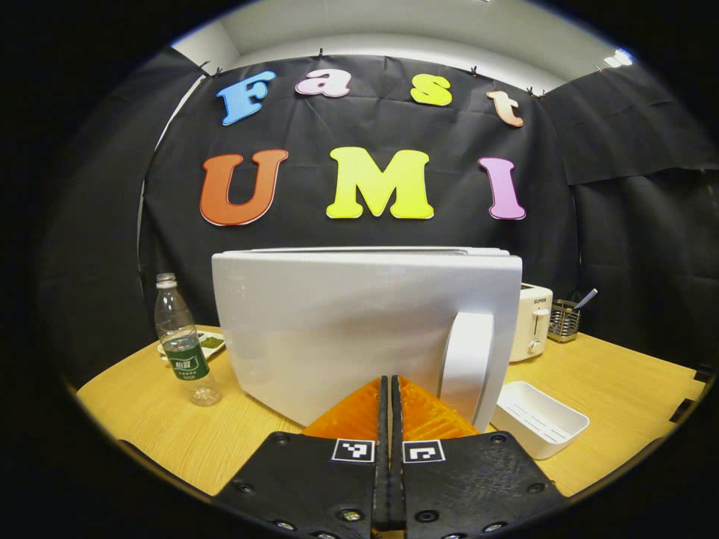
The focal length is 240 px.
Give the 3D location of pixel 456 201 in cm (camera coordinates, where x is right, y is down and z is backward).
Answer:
(31.4, -25.8, -71.5)

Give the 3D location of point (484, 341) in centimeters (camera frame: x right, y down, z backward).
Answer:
(6.4, 4.3, -10.7)

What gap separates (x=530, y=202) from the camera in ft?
2.267

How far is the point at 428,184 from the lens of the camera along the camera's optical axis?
2.374 ft

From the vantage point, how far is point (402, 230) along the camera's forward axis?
725mm

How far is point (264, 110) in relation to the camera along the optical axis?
0.662 meters

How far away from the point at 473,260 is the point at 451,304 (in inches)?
1.22

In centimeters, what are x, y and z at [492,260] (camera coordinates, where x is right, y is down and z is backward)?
(7.4, -0.6, -11.9)

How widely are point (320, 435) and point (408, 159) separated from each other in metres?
0.831

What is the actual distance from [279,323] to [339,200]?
593mm

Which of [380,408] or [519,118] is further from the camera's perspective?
[519,118]

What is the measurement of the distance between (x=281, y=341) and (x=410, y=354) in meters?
0.117

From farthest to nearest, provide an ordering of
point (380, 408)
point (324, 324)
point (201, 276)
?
1. point (201, 276)
2. point (324, 324)
3. point (380, 408)

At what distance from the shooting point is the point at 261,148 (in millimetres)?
669

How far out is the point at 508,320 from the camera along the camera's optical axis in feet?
0.378

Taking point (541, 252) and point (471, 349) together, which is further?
point (541, 252)

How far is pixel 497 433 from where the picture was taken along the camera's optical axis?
0.058 m

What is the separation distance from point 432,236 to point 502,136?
59.9 centimetres

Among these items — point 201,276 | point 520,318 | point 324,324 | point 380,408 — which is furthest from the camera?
point 201,276

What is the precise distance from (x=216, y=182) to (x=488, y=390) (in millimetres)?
870

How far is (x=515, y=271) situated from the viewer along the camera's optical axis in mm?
112

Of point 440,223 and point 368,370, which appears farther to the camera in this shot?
point 440,223

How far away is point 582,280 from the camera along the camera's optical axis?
0.646m
